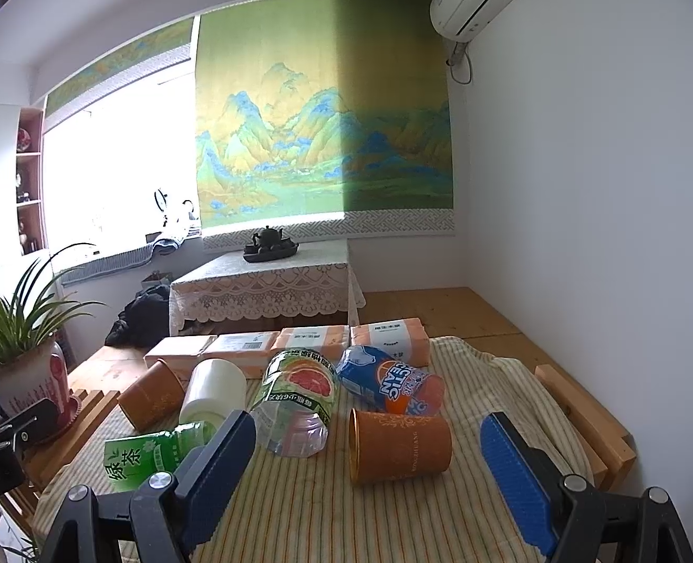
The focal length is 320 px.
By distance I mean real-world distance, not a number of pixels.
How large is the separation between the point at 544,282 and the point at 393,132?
3.751 ft

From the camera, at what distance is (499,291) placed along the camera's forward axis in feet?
4.79

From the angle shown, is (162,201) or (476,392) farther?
(162,201)

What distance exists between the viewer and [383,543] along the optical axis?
0.629ft

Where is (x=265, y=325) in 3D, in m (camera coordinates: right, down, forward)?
(-0.316, 0.164, 1.221)

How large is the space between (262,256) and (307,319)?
349mm

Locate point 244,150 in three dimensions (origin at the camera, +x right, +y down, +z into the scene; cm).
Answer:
(-58.9, -76.4, 170.1)

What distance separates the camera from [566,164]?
2.844 feet

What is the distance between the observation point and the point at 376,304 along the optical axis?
5.543ft

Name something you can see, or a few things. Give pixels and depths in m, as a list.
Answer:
- orange cup (401, 451): 0.237 m

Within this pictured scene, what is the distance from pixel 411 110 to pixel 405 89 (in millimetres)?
138

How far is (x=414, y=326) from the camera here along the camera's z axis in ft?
1.58

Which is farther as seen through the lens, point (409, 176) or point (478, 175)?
point (409, 176)

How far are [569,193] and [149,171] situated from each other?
2.82 meters

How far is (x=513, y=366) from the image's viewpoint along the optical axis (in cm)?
44.6

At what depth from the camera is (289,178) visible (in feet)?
5.74

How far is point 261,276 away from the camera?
116.6 centimetres
